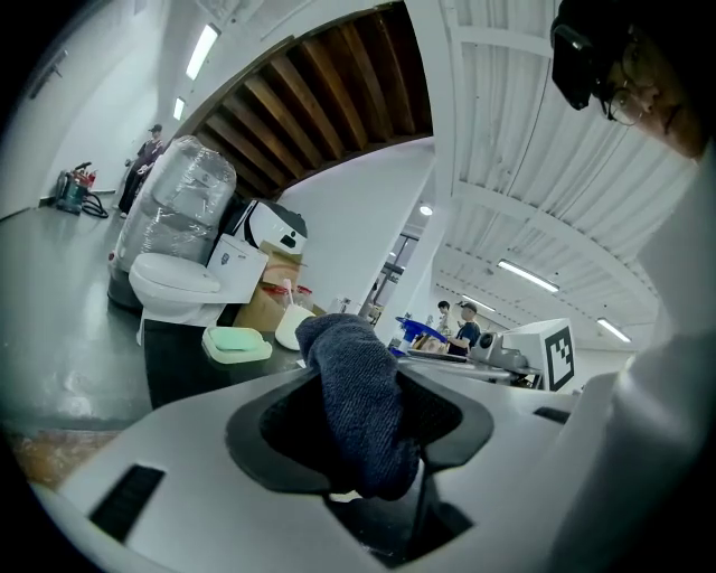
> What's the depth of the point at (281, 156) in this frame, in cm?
144.6
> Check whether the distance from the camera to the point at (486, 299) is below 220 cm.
Nope
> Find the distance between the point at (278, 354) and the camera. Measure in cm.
33.5
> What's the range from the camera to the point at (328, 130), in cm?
127.1
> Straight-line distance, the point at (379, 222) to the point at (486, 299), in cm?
452.4
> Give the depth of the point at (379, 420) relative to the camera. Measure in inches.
2.8
